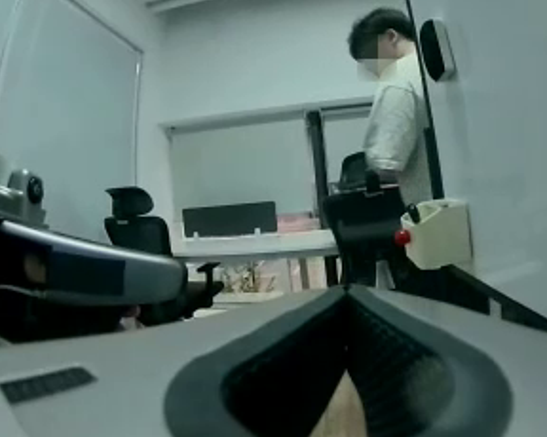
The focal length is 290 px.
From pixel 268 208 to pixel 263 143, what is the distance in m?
0.612

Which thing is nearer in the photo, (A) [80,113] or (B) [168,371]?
(B) [168,371]

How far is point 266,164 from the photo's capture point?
8.216 ft

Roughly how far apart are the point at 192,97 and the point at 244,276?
177.6cm

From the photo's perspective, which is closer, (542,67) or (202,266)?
(542,67)

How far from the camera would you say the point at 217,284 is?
2132 millimetres

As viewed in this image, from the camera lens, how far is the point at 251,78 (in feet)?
7.653

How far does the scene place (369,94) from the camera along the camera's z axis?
6.912ft

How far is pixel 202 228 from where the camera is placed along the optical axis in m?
2.412

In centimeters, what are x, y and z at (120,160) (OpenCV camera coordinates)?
(-120.5, -40.2, 219.4)

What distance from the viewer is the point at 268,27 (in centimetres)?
224.2

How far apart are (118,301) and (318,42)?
100.88 inches

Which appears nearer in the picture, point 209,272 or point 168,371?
point 168,371

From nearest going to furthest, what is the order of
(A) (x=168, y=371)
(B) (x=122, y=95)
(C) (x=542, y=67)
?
(A) (x=168, y=371) < (C) (x=542, y=67) < (B) (x=122, y=95)

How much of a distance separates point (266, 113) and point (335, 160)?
72.5cm

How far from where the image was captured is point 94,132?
1.929 meters

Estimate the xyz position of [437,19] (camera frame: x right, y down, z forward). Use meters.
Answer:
(0.279, -0.345, 0.368)

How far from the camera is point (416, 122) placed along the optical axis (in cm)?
71.4

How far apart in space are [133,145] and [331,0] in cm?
213.7

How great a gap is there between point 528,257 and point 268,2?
283.8 centimetres

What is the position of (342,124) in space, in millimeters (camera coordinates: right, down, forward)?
(586, -809, 2346)

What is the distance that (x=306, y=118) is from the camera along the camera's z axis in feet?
7.800

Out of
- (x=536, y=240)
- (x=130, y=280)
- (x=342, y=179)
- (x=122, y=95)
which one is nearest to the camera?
(x=130, y=280)
